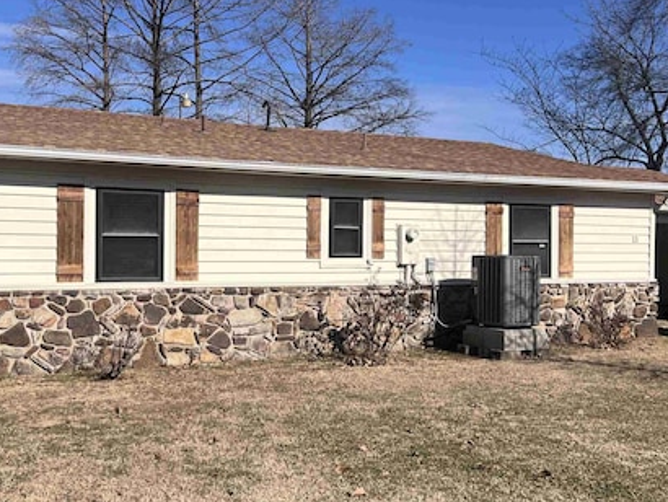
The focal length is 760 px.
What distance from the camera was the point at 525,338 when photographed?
10.9 meters

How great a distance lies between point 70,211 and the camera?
8.74 metres

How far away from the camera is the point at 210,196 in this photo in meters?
9.69

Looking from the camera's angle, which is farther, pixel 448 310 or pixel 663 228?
pixel 663 228

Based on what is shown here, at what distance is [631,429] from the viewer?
6674mm

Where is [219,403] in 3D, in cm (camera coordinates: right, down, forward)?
(-112, 148, 736)

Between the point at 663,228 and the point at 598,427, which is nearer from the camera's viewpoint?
the point at 598,427

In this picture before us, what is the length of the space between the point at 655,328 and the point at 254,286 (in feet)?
23.9

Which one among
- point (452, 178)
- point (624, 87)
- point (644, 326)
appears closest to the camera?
point (452, 178)

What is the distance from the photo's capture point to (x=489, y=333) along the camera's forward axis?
35.5 ft

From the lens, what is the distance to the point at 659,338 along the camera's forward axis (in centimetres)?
1320

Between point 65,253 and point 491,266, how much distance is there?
18.8 ft

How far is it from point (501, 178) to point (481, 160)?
1.14 metres

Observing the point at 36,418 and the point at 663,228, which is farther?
the point at 663,228

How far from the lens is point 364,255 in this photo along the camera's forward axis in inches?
425

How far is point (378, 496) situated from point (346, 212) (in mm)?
6320

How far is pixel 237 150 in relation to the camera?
33.2ft

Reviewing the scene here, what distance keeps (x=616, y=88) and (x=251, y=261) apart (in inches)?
888

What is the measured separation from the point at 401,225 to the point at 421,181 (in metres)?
0.68

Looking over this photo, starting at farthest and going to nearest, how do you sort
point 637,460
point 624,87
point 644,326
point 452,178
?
point 624,87
point 644,326
point 452,178
point 637,460

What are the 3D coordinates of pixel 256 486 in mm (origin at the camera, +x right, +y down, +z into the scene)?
(-494, 1495, 4833)

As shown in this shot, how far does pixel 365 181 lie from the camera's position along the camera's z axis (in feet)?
34.9

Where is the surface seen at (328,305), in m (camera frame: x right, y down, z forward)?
(-0.09, 0.75, 10.52)
